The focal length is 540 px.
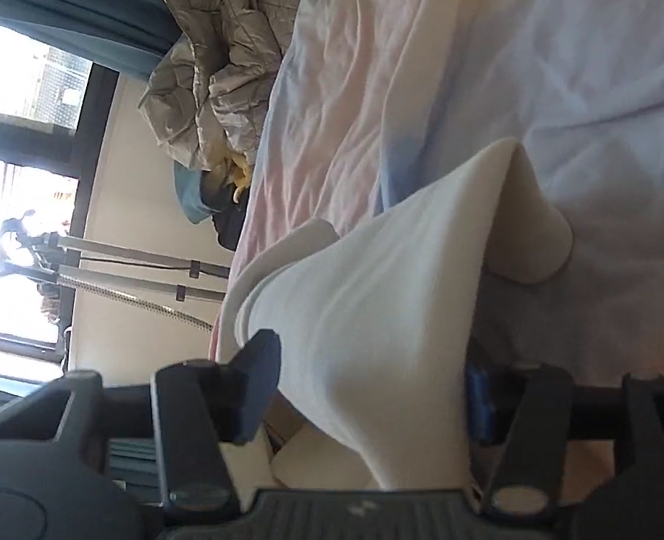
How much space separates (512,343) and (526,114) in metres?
0.120

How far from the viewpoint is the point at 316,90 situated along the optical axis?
512mm

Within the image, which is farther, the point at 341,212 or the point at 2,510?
the point at 341,212

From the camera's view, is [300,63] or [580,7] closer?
[580,7]

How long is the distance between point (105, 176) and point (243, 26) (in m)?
0.814

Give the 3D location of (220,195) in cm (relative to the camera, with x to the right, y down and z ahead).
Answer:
(-30.0, -19.7, 142.5)

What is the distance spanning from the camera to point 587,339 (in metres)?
0.198

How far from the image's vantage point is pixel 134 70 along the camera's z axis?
4.736ft

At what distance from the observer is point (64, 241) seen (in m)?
1.312

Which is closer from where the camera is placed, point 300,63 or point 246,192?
point 300,63

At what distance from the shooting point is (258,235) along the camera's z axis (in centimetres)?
58.1

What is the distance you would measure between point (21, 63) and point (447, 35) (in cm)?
173.7

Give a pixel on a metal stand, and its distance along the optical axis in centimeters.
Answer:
[122, 283], 150.0 centimeters

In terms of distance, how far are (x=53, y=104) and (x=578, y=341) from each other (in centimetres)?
186.2

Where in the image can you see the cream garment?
[393, 296]

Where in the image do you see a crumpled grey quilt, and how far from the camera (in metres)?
(227, 64), 1.163 metres

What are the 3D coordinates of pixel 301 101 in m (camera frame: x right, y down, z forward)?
(-0.032, -0.170, 0.531)

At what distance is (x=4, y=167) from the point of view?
166.7 centimetres

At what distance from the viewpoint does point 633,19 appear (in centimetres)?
19.7

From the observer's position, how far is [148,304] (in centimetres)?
139.3
